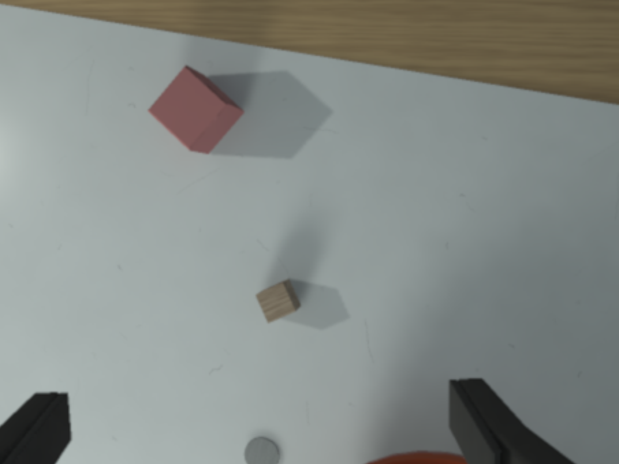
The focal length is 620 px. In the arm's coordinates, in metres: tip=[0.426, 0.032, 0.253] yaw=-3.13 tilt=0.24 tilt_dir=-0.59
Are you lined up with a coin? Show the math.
Coin: at (261, 455)
Going straight down, the gripper lands at: (351, 282)
Gap right in the picture ≈ -0.063 m
Gap up in the picture ≈ -0.113 m
Picture right, in the arm's axes = (cos(yaw), sin(yaw)) = (cos(-3.13), sin(-3.13)) = (-1.000, -0.012)
Picture up, in the arm's axes = (-sin(yaw), cos(yaw)) = (0.012, -1.000)
Move = gap right × picture right + gap up × picture up = -0.063 × (-1.000, -0.012) + (-0.113) × (0.012, -1.000) = (0.062, 0.114) m
New position = tip + move = (0.426, 0.032) + (0.062, 0.114) = (0.488, 0.146) m
Length of the move = √(0.062² + 0.114²) = 0.130 m
Lined up (within 0.02 m)? 0.130 ≥ 0.02, so no
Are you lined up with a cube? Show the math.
Cube: at (278, 300)
Going straight down, the gripper lands at: (351, 282)
Gap right in the picture ≈ -0.045 m
Gap up in the picture ≈ -0.008 m
Picture right, in the arm's axes = (cos(yaw), sin(yaw)) = (cos(-3.13), sin(-3.13)) = (-1.000, -0.012)
Picture up, in the arm's axes = (-sin(yaw), cos(yaw)) = (0.012, -1.000)
Move = gap right × picture right + gap up × picture up = -0.045 × (-1.000, -0.012) + (-0.008) × (0.012, -1.000) = (0.045, 0.009) m
New position = tip + move = (0.426, 0.032) + (0.045, 0.009) = (0.471, 0.041) m
Length of the move = √(0.045² + 0.009²) = 0.046 m
Lined up (within 0.02 m)? 0.046 ≥ 0.02, so no
